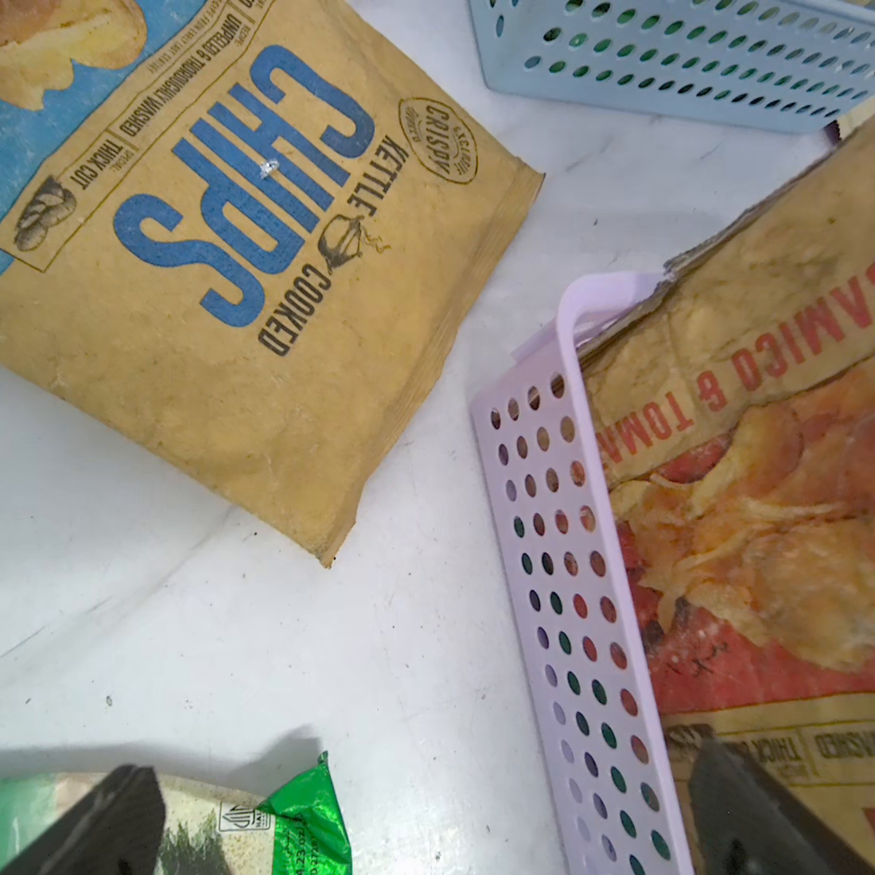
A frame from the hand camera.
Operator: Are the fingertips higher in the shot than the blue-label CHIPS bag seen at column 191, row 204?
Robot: no
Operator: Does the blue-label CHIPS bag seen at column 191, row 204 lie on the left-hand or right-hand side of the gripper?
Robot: left
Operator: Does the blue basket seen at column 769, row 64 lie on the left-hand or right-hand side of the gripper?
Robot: right
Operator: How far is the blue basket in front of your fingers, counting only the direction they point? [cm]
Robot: 28.6
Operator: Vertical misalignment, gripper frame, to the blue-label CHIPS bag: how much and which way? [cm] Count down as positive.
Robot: -8.4
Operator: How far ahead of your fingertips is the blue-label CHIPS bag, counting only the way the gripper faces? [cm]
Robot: 15.0
